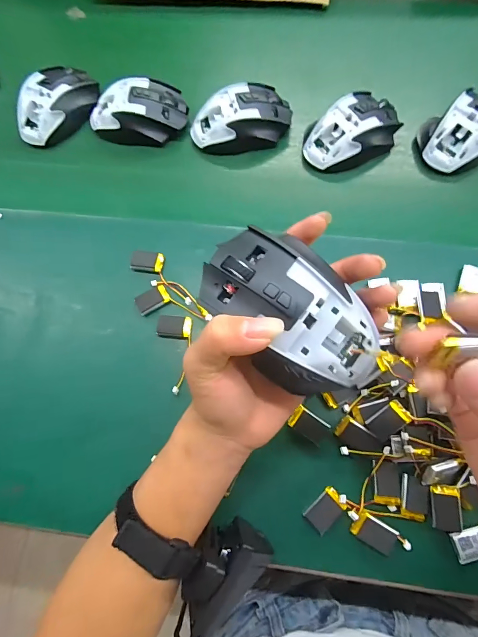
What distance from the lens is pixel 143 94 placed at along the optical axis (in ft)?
1.336

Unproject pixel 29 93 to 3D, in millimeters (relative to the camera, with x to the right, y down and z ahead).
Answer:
(-247, -265, 418)

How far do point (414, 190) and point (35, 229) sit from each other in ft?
1.456

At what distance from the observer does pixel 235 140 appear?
1.325ft

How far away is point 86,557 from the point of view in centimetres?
25.3

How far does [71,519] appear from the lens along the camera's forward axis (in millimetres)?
297

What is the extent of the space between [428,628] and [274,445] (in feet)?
0.922

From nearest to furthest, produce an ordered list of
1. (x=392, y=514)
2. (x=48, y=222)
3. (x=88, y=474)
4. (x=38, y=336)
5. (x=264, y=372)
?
(x=264, y=372) → (x=392, y=514) → (x=88, y=474) → (x=38, y=336) → (x=48, y=222)

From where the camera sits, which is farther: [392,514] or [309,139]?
[309,139]

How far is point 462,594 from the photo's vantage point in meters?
0.272

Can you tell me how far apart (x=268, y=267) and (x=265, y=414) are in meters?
0.096

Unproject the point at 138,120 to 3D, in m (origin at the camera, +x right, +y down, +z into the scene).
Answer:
(-0.117, -0.230, 0.411)

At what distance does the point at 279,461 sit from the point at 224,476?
0.079 meters

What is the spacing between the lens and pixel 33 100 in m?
0.418

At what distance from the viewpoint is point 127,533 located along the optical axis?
0.229 metres

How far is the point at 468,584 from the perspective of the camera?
27.1 centimetres

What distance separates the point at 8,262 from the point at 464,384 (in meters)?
0.422

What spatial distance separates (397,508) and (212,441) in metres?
0.168

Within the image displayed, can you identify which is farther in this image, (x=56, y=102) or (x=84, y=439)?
(x=56, y=102)

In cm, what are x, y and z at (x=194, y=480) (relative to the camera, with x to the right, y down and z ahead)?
(-2.9, 10.7, 23.4)

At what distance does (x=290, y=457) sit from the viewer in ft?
0.988

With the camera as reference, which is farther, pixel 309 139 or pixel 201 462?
pixel 309 139

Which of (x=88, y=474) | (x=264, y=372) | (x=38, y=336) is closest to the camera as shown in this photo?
(x=264, y=372)
